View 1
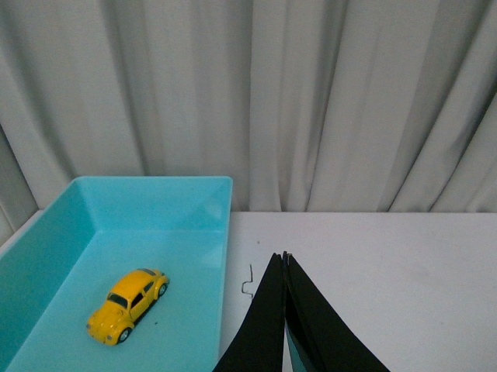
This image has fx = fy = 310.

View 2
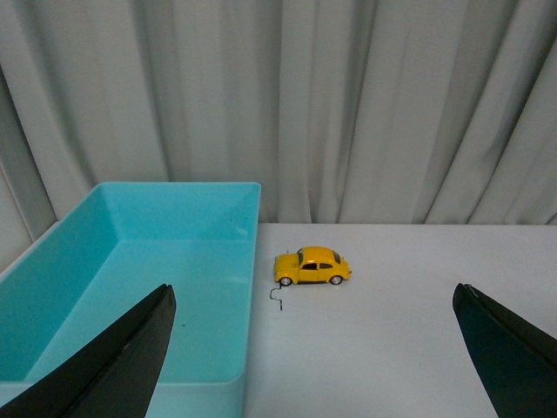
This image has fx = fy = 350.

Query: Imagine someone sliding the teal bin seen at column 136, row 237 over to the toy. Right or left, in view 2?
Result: Right.
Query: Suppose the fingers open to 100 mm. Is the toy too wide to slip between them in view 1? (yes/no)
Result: No.
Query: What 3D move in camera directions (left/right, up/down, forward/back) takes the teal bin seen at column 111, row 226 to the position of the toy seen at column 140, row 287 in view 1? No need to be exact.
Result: Right 101 mm, then down 55 mm, then back 148 mm.
